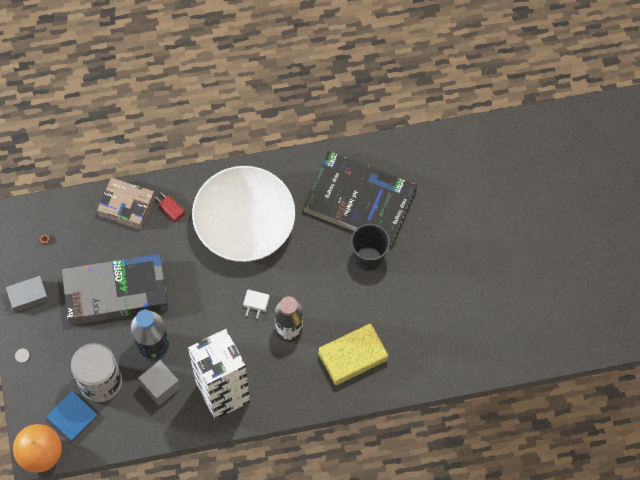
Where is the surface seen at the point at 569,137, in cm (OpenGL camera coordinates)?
(46.3, 19.0, -280.3)

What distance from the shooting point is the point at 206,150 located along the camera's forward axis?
3.78 meters

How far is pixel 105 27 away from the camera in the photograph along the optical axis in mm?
3910

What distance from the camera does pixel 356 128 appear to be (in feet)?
12.51

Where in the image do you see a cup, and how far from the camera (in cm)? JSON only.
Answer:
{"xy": [369, 246], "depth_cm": 271.3}

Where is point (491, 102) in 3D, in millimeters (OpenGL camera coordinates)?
(436, 350, -3843)

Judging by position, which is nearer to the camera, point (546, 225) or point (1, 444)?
point (546, 225)

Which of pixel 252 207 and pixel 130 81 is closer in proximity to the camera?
pixel 252 207

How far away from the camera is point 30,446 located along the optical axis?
2.50m

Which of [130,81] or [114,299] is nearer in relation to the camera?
[114,299]

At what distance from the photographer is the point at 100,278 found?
265.2cm

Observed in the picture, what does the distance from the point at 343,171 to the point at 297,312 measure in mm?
318

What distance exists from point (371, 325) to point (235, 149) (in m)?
1.25

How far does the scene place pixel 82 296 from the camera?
2.64 m

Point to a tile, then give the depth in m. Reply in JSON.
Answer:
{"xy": [71, 416], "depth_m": 2.588}

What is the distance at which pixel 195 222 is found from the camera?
2677 millimetres

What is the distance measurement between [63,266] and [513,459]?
4.260 feet

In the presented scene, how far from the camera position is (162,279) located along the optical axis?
2.65 m

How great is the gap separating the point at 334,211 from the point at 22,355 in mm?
605
